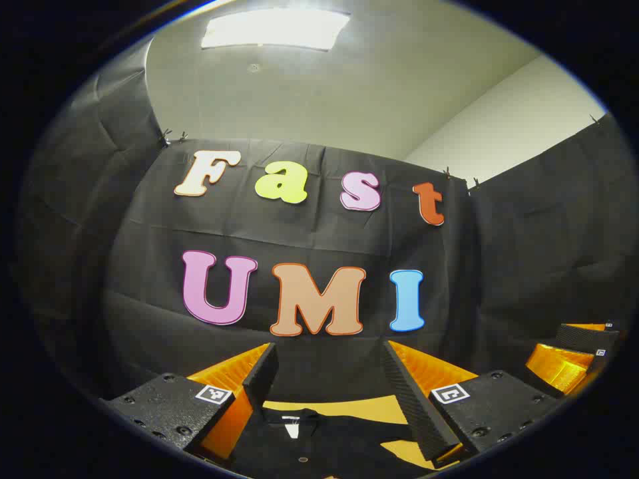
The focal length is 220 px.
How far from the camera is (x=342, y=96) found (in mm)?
1459

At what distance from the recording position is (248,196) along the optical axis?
810mm

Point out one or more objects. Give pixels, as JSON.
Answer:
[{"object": "table", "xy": [339, 408]}]

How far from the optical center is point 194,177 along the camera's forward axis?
0.813m

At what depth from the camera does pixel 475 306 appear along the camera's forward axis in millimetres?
639

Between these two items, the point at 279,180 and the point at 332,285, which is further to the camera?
the point at 279,180

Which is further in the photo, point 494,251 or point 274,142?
point 274,142

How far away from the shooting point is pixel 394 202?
0.843 meters

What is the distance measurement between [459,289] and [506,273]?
0.746 ft

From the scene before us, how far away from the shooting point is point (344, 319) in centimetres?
66.7

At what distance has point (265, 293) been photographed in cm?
68.1

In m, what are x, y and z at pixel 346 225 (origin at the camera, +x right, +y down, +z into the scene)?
(0.102, -0.062, 0.792)

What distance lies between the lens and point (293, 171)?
34.27 inches

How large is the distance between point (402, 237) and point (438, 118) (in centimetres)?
159.9

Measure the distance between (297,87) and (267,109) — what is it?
41.0 centimetres

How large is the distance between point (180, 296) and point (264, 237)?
1.360ft

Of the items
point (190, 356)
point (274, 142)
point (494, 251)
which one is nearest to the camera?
point (190, 356)

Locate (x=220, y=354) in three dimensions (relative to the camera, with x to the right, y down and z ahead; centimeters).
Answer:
(-34.6, 44.4, 56.4)
